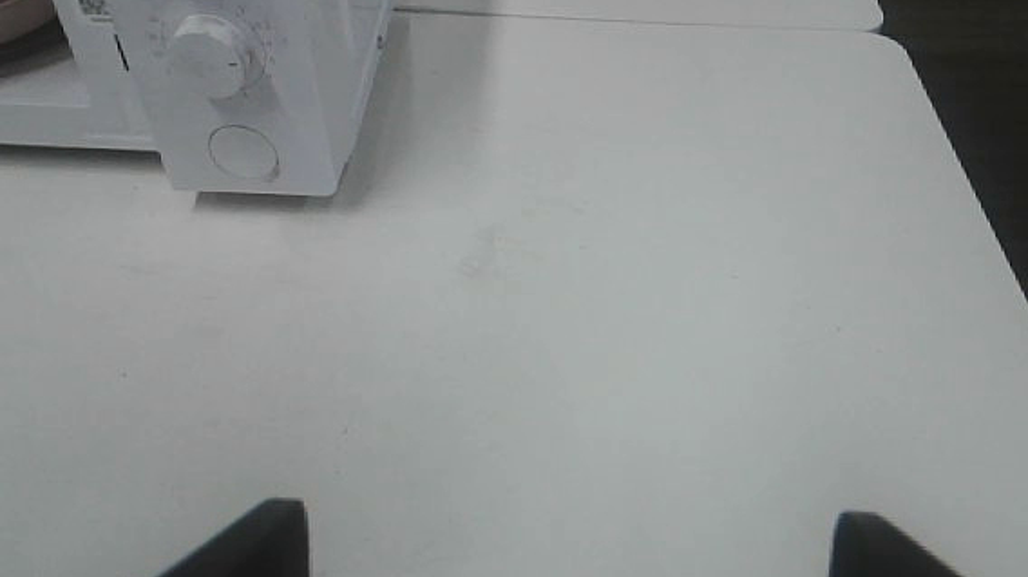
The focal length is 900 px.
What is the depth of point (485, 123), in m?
0.602
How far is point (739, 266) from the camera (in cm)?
52.1
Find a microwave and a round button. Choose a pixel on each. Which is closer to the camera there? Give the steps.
Microwave: pixel (219, 51), depth ≈ 43.6 cm
Round button: pixel (243, 151), depth ≈ 49.7 cm
Depths: 43.6 < 49.7
Answer: microwave
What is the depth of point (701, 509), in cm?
41.0
